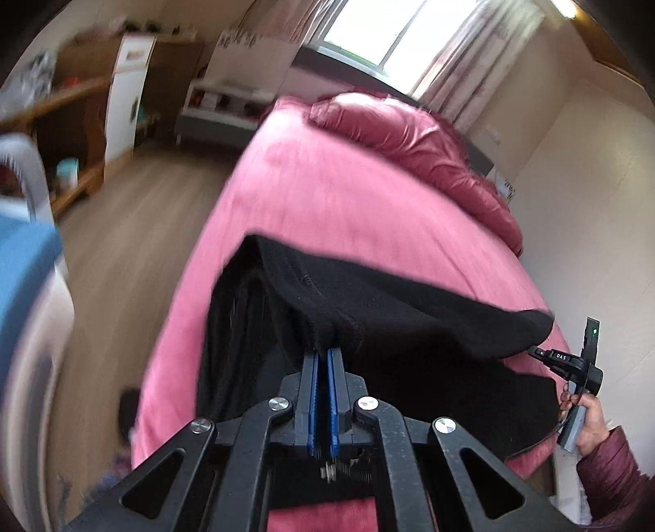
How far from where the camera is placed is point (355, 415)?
7.4cm

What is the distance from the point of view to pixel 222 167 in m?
1.232

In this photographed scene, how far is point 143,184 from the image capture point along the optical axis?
902 millimetres

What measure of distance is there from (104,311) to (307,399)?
0.774 metres

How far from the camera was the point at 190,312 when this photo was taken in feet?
0.735

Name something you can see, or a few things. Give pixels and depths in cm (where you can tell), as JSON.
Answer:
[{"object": "window", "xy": [368, 32]}, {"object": "pink bed", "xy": [327, 204], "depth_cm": 44.6}, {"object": "crumpled red duvet", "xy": [409, 143], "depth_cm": 94.6}, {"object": "black pants", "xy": [409, 310]}]

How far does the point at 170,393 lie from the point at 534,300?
1.290 m

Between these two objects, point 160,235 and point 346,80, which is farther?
point 346,80

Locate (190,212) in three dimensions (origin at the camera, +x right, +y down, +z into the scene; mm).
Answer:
(-548, -312, 930)

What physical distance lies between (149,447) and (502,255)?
1319mm

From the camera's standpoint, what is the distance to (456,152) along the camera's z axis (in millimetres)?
1310

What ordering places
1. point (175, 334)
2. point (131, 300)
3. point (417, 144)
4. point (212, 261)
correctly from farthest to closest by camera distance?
point (417, 144), point (131, 300), point (212, 261), point (175, 334)

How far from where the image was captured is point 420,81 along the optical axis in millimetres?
1268

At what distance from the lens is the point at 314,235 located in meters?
0.368

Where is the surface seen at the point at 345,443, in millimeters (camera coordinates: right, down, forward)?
(7, 46, 64)

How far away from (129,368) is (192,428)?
65.9cm

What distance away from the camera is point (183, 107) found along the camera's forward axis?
41.76 inches

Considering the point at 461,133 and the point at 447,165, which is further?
the point at 461,133
